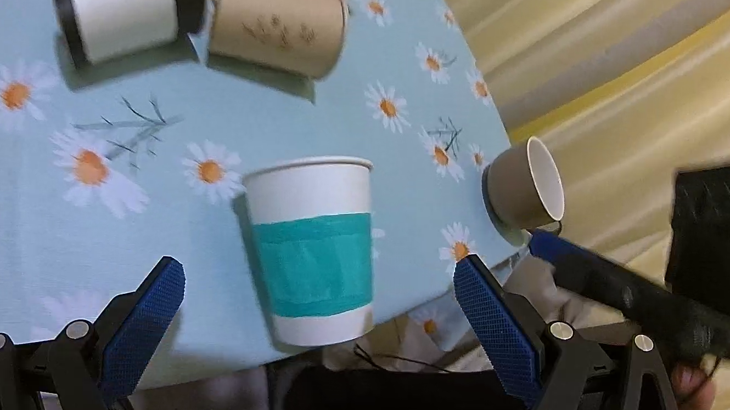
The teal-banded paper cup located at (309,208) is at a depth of 16 centimeters.
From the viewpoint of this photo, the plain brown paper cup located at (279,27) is 21 centimeters away.
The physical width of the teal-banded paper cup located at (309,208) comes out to 6 centimeters.
